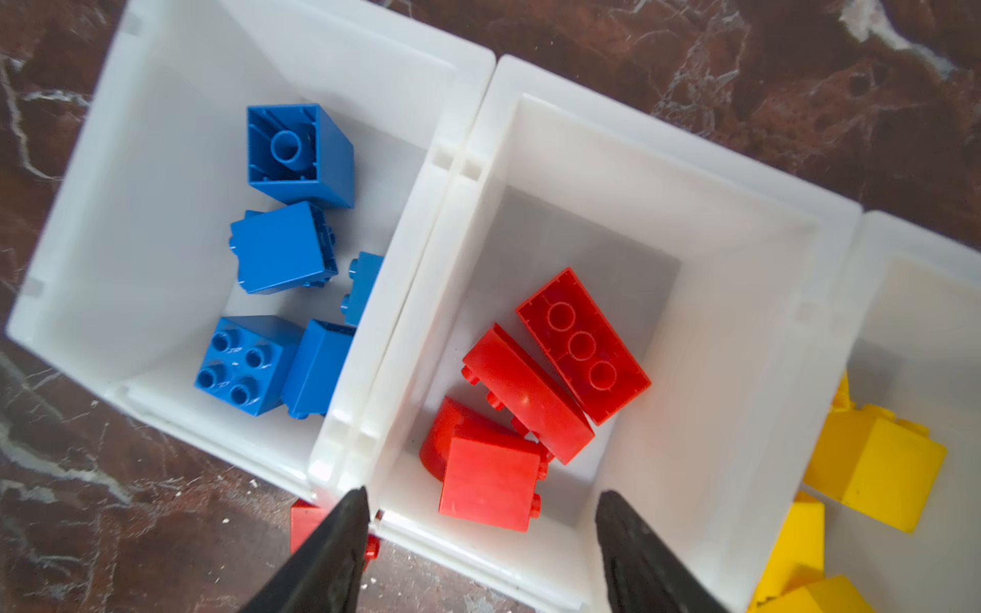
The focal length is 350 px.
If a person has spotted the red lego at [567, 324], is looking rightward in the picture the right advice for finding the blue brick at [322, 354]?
No
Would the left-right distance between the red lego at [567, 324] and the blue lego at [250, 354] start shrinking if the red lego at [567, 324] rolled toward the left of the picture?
Yes
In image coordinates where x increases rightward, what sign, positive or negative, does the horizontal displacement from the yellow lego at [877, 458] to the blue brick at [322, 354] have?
Negative
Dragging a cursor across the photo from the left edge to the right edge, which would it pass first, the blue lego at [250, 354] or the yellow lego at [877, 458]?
The blue lego
